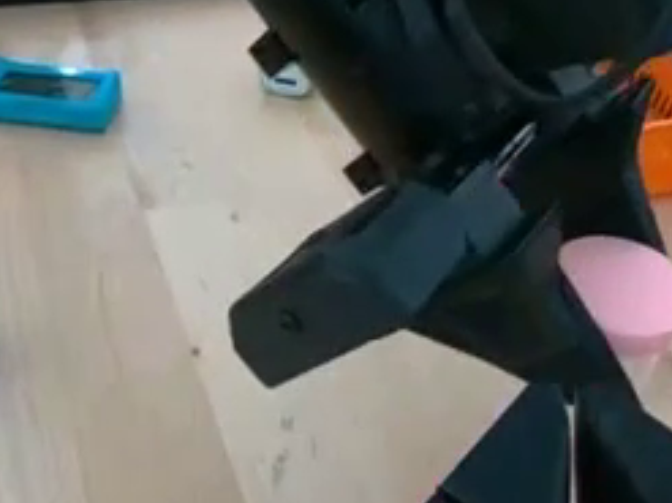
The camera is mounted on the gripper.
what is distance of the spot at [240, 1] to the camera
Report lengths in mm. Answer in a sentence. Answer: The z-distance from the camera to the spot at [240, 1] is 579 millimeters.
Give me the depth of the spot at [425, 118]. Report lengths in mm. Answer in a sentence. Answer: From where the picture was taken, the spot at [425, 118] is about 222 millimeters away.
what is distance of the spot at [273, 368] to the camera
Report lengths in mm. Answer in a sentence. Answer: In this image, the depth of the spot at [273, 368] is roughly 203 millimeters.
